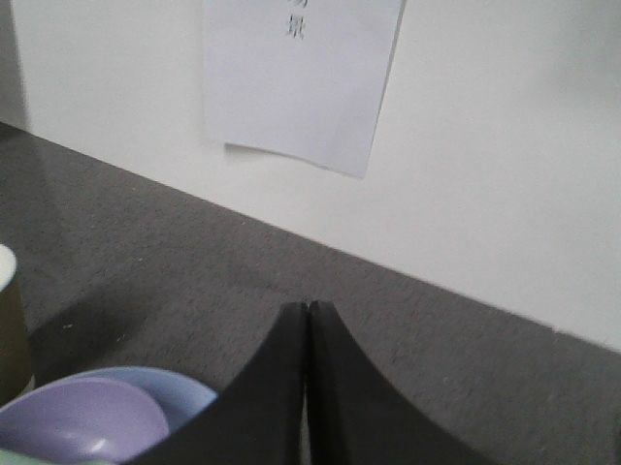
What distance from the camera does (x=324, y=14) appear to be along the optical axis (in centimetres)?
48.6

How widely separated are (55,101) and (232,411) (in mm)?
805

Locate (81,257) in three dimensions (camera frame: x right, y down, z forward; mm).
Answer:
(-275, 48, 570)

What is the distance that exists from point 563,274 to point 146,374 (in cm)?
41.8

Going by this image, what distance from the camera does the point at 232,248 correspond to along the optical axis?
610mm

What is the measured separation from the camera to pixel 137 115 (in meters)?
0.681

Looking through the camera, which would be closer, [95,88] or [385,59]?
[385,59]

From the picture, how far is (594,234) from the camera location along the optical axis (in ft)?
1.550

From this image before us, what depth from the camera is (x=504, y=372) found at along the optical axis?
48.7 cm

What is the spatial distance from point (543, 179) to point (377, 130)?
0.562ft

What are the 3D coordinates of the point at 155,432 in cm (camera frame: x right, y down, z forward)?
(-11.5, 15.8, 35.3)

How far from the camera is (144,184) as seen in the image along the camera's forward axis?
2.352 ft

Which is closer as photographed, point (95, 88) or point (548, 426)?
point (548, 426)

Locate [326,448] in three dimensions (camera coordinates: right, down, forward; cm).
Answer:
(0.2, 3.3, 6.9)

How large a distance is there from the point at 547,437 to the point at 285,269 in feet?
1.032

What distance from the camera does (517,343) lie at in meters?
0.520

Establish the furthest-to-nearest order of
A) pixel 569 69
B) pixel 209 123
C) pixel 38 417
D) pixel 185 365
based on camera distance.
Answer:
1. pixel 209 123
2. pixel 185 365
3. pixel 569 69
4. pixel 38 417

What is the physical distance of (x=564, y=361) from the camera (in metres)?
0.505

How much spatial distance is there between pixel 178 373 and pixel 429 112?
0.351 meters

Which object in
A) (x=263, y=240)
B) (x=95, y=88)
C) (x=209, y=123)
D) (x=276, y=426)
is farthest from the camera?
(x=95, y=88)

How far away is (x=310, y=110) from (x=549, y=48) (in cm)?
24.0

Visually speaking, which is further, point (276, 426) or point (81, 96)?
point (81, 96)

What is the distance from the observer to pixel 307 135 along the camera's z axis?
1.839 feet
